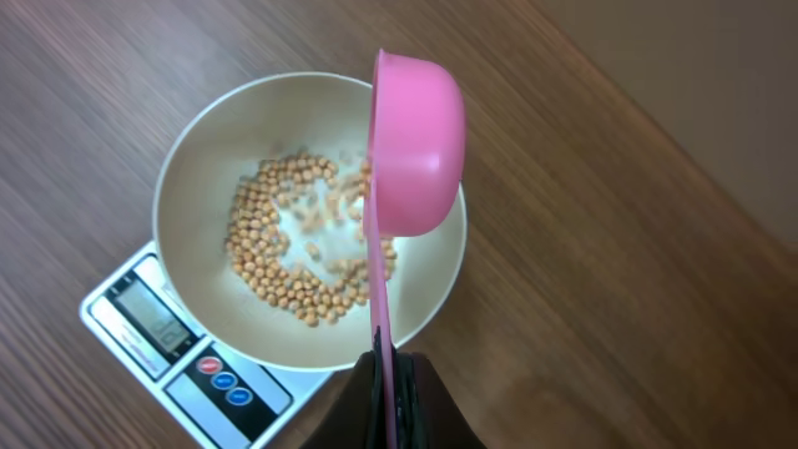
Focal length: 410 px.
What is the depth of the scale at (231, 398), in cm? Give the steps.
Actual span ≈ 15.2 cm
Edges: (119, 268), (283, 424)
Span in the image = √((283 − 119)² + (424 − 268)²) = 226 px
Distance = focal length × actual span / span in the image = 410 × 15.2 / 226 = 27.6 cm
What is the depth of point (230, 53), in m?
0.340
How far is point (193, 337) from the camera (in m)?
0.268
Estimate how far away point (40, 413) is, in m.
0.258
